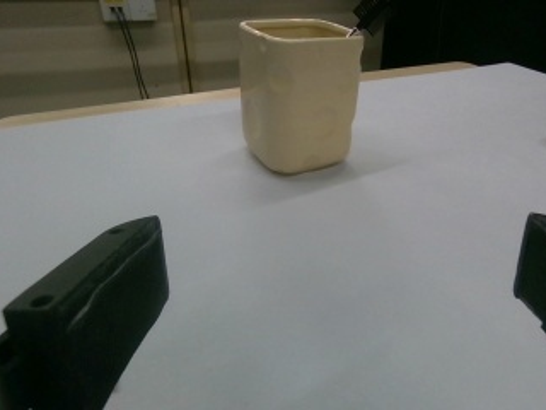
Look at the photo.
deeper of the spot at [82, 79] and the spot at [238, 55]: spot at [238, 55]
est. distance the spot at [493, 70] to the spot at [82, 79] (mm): 1279
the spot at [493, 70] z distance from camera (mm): 600
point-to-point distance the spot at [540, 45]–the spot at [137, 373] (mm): 1324
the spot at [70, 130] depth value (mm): 387
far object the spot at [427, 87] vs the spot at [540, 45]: spot at [540, 45]
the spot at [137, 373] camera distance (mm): 175
